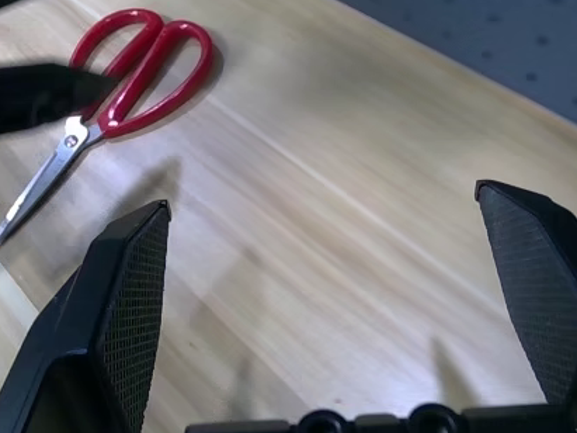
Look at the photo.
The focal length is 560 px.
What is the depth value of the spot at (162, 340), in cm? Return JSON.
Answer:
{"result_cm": 23.7}
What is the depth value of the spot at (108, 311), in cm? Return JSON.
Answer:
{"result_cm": 8.9}
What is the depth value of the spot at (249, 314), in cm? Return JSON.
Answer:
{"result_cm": 23.6}
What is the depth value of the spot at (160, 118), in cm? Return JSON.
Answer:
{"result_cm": 29.1}
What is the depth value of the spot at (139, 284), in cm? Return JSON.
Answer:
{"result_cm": 10.5}
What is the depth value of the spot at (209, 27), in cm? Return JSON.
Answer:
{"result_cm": 31.5}
